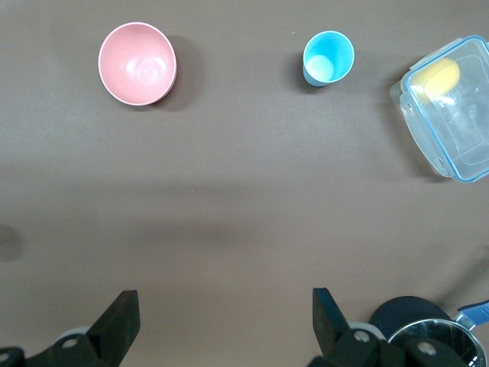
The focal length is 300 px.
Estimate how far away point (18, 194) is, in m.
0.592
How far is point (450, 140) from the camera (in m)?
0.479
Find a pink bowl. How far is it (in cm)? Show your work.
Pixel: (136, 56)
Edges: (137, 22), (137, 105)
Apparent size = 105 - 22 = 83 px
Real size ≈ 13.4 cm
Distance = focal length × real size / apparent size = 300 × 13.4 / 83 = 48.4 cm
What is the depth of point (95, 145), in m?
0.570
